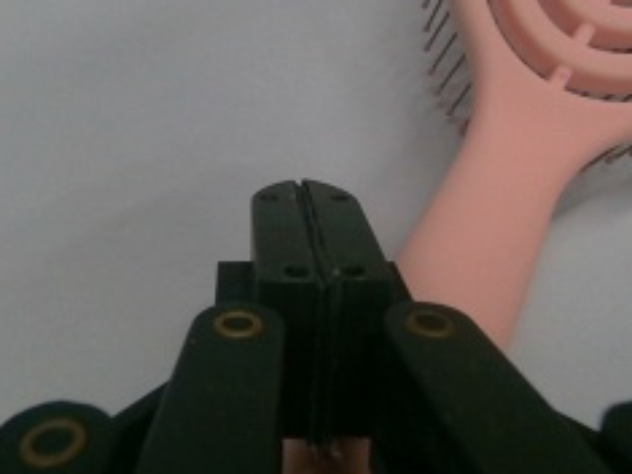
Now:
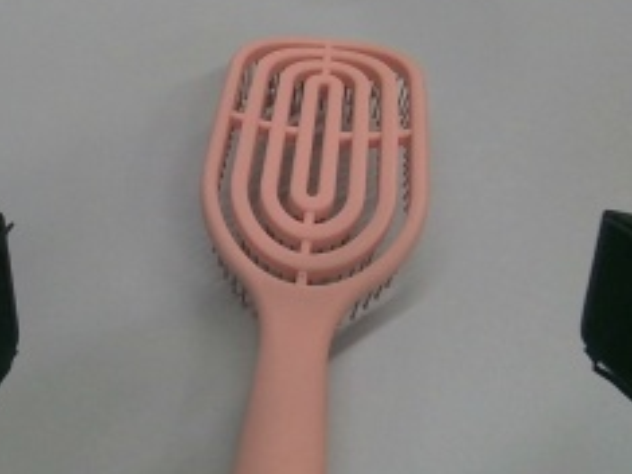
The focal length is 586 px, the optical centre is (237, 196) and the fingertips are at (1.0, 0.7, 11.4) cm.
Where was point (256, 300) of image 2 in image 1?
[480, 85]
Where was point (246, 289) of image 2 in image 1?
[467, 76]
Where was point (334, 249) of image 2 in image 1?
out of view
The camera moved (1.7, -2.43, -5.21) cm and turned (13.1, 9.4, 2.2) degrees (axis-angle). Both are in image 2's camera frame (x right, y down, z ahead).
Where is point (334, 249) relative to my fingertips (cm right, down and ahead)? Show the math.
In image 1: out of view, so can't triangulate
Depth ≈ 18.7 cm
Right of the camera = (x - centre x) × depth / focal length = (334 - 237) × 18.7 / 586 = 3.1 cm
Down from the camera = (y - centre y) × depth / focal length = (249 - 196) × 18.7 / 586 = 1.7 cm
From the fingertips = (right, down, depth) - fingertips = (3.1, 1.7, 18.7) - (1.0, 0.7, 11.4) = (2.1, 1.0, 7.3) cm
Between the fingers? no
